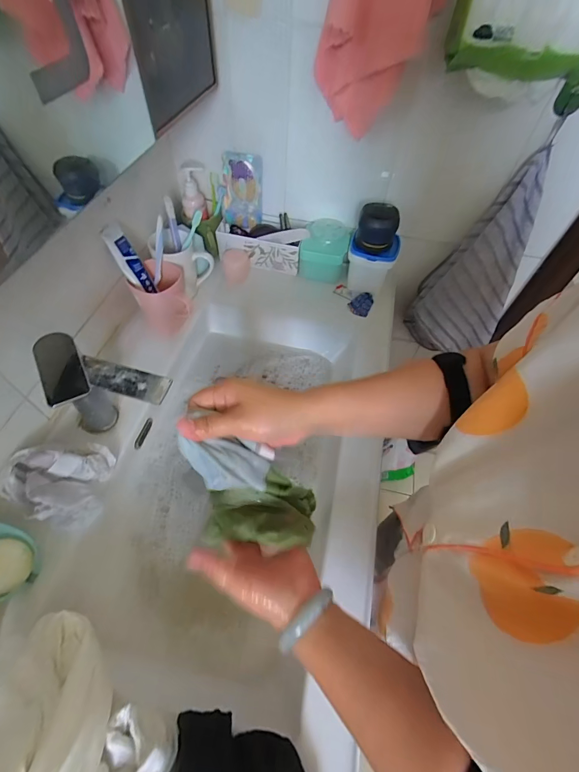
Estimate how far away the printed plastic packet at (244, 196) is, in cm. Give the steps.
Edges: (243, 152), (243, 229)
True size ≈ 15.9 cm
Size in the image = 229 - 152 = 77 px
Focal length ≈ 350 px
Depth = focal length * true size / size in the image = 350 * 15.9 / 77 = 72.3 cm
